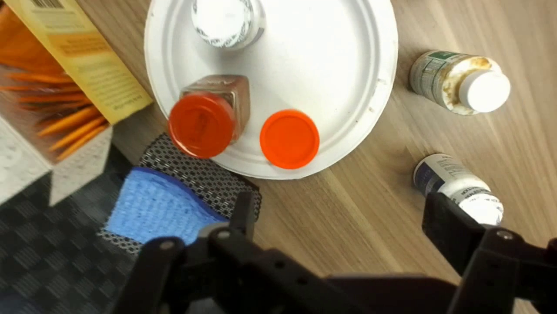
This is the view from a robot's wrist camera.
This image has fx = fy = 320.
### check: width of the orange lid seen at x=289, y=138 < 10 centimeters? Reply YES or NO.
YES.

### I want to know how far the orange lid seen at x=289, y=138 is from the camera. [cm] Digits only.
26.8

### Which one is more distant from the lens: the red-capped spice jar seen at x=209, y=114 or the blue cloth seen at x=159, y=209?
blue cloth

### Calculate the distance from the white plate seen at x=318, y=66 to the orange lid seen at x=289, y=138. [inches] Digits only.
3.1

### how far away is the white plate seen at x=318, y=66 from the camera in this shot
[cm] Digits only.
29.5

